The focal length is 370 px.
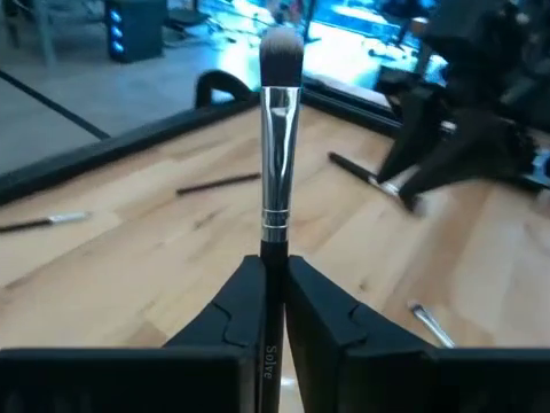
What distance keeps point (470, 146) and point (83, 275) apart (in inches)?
12.10

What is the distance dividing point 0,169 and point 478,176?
6.859 feet

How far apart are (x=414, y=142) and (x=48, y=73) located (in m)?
3.241

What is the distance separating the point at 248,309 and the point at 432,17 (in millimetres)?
269

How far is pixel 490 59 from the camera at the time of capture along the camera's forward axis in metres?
0.268

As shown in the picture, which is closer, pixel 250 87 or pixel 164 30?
pixel 250 87

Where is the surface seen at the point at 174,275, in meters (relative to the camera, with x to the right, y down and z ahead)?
(-0.084, 0.058, 0.305)

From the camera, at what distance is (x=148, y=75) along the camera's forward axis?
3025mm

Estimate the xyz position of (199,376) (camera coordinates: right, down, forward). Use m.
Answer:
(-0.007, 0.016, 0.035)

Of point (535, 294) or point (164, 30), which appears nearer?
point (535, 294)

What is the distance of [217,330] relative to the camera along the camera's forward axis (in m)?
0.063

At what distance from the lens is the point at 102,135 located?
6.928ft

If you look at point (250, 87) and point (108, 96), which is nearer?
point (250, 87)

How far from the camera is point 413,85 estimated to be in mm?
313

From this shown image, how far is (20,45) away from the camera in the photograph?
3.178 m

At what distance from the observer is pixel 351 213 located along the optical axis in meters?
0.419

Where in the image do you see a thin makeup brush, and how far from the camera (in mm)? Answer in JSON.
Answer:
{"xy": [275, 172], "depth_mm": 95}

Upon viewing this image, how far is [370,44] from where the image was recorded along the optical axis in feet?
12.811
